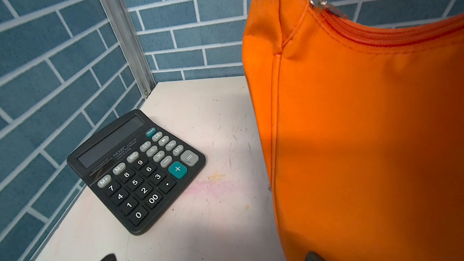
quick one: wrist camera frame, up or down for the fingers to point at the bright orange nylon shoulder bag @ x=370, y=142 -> The gripper should go up.
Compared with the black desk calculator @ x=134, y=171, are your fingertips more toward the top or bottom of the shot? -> The fingertips are closer to the bottom edge than the black desk calculator @ x=134, y=171.
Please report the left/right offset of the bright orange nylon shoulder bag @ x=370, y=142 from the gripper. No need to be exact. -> Close to 0.11 m to the right.
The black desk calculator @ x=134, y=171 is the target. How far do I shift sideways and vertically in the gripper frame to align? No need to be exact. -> It's 0.10 m to the left and 0.04 m down.
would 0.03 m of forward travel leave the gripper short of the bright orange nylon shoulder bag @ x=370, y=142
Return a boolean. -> true
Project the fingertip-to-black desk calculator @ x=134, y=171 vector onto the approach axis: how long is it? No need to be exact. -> Estimated 0.14 m.
